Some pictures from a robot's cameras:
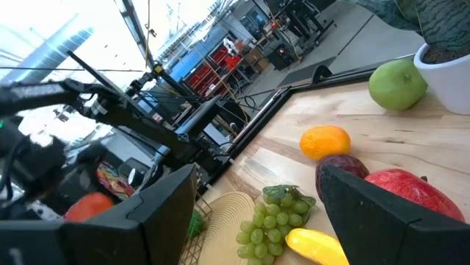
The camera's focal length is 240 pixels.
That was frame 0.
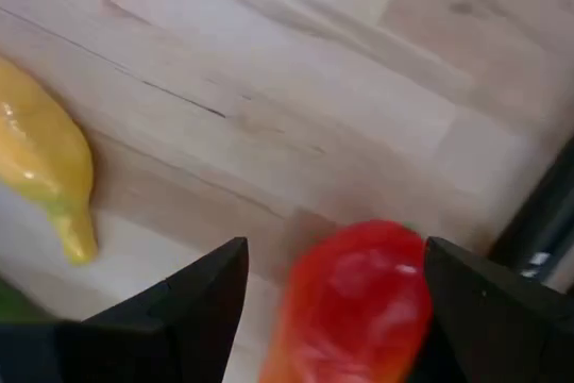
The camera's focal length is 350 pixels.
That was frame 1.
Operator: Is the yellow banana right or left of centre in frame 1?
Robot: Left
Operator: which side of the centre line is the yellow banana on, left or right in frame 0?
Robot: Right
